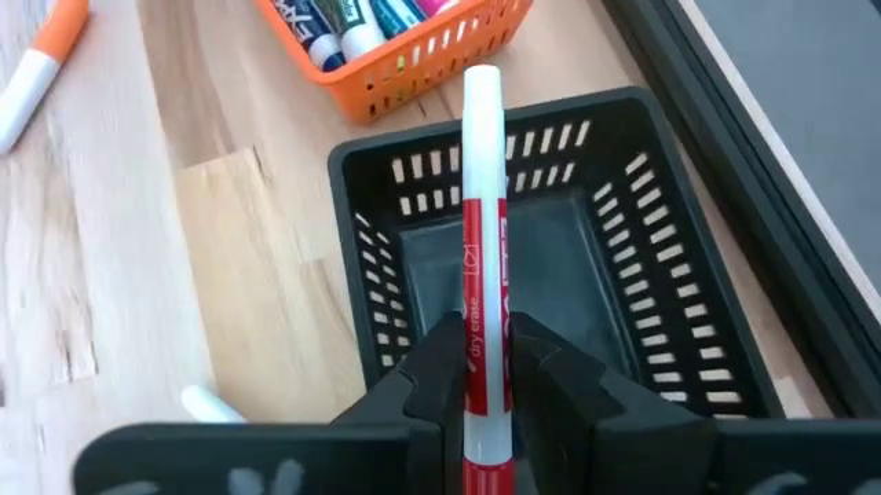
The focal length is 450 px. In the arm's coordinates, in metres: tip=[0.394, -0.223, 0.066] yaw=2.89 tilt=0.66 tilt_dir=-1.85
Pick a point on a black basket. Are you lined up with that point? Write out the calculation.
Black basket: pixel (620, 277)
Spot straight below the gripper: (485, 324)
Error right in the picture ≈ 0.062 m
Error up in the picture ≈ 0.027 m
Picture right, in the arm's axes = (cos(yaw), sin(yaw)) = (cos(2.89), sin(2.89)) = (-0.969, 0.249)
Picture up, in the arm's axes = (-sin(yaw), cos(yaw)) = (-0.249, -0.969)
Move = error right × picture right + error up × picture up = 0.062 × (-0.969, 0.249) + 0.027 × (-0.249, -0.969) = (-0.067, -0.011) m
Target = tip + move = (0.394, -0.223) + (-0.067, -0.011) = (0.327, -0.234) m
Distance to move = √((-0.067)² + (-0.011)²) = 0.068 m
Lined up (within 0.02 m)? 0.068 ≥ 0.02, so no
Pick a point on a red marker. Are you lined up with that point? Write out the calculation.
Red marker: pixel (487, 459)
Spot straight below the gripper: (485, 324)
Error right in the picture ≈ -0.001 m
Error up in the picture ≈ -0.030 m
Picture right, in the arm's axes = (cos(yaw), sin(yaw)) = (cos(2.89), sin(2.89)) = (-0.969, 0.249)
Picture up, in the arm's axes = (-sin(yaw), cos(yaw)) = (-0.249, -0.969)
Move = error right × picture right + error up × picture up = -0.001 × (-0.969, 0.249) + (-0.030) × (-0.249, -0.969) = (0.008, 0.029) m
Target = tip + move = (0.394, -0.223) + (0.008, 0.029) = (0.402, -0.194) m
Distance to move = √(0.008² + 0.029²) = 0.030 m
Lined up (within 0.02 m)? 0.030 ≥ 0.02, so no
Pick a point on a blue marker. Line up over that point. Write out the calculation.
Blue marker: pixel (313, 35)
Spot straight below the gripper: (485, 324)
Error right in the picture ≈ -0.066 m
Error up in the picture ≈ 0.133 m
Picture right, in the arm's axes = (cos(yaw), sin(yaw)) = (cos(2.89), sin(2.89)) = (-0.969, 0.249)
Picture up, in the arm's axes = (-sin(yaw), cos(yaw)) = (-0.249, -0.969)
Move = error right × picture right + error up × picture up = -0.066 × (-0.969, 0.249) + 0.133 × (-0.249, -0.969) = (0.031, -0.145) m
Target = tip + move = (0.394, -0.223) + (0.031, -0.145) = (0.425, -0.368) m
Distance to move = √(0.031² + (-0.145)²) = 0.148 m
Already lined up (within 0.02 m)? 0.148 ≥ 0.02, so no
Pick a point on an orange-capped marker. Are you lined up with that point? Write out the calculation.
Orange-capped marker: pixel (44, 59)
Spot straight below the gripper: (485, 324)
Error right in the picture ≈ -0.194 m
Error up in the picture ≈ 0.130 m
Picture right, in the arm's axes = (cos(yaw), sin(yaw)) = (cos(2.89), sin(2.89)) = (-0.969, 0.249)
Picture up, in the arm's axes = (-sin(yaw), cos(yaw)) = (-0.249, -0.969)
Move = error right × picture right + error up × picture up = -0.194 × (-0.969, 0.249) + 0.130 × (-0.249, -0.969) = (0.156, -0.174) m
Target = tip + move = (0.394, -0.223) + (0.156, -0.174) = (0.550, -0.397) m
Distance to move = √(0.156² + (-0.174)²) = 0.234 m
Lined up (within 0.02 m)? 0.234 ≥ 0.02, so no
